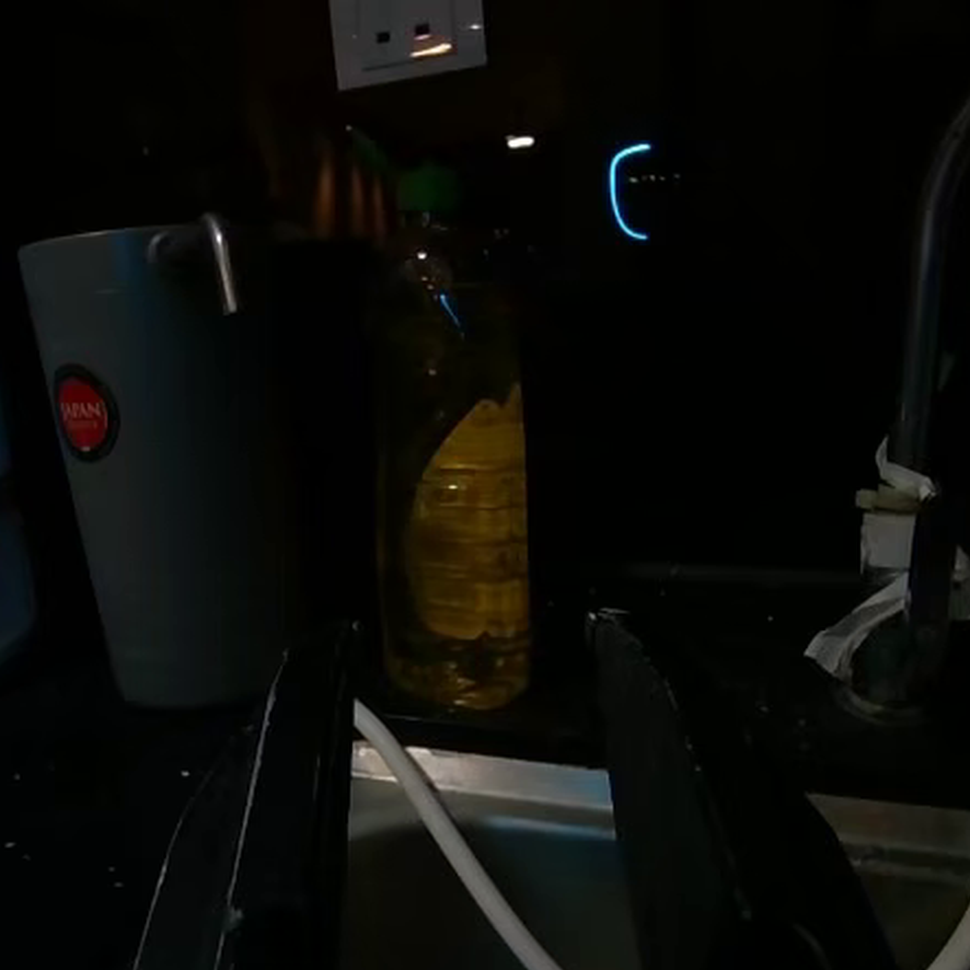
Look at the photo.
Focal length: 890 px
[request] Which side of the image would the red-badged grey jug at 154,344 move toward on its way to the white hose at 966,936, the left or the right?
[reply] right
[request] Starting at the white hose at 966,936 in the picture, would you move down or up to reach the red-badged grey jug at 154,344?
[reply] up
[request] Does the width of the red-badged grey jug at 154,344 fall short of 30 cm?
[reply] yes
